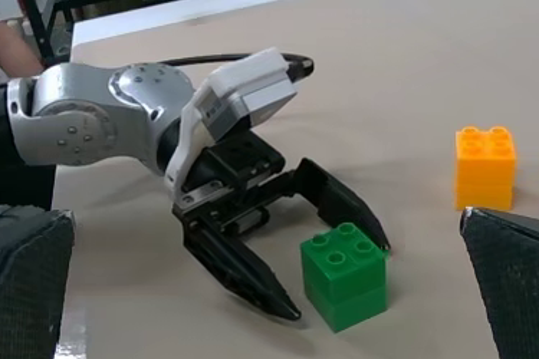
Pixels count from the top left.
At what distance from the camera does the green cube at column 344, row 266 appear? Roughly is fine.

Somewhere near 0.27 m.

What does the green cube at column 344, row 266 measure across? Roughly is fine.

The green cube at column 344, row 266: about 0.05 m.

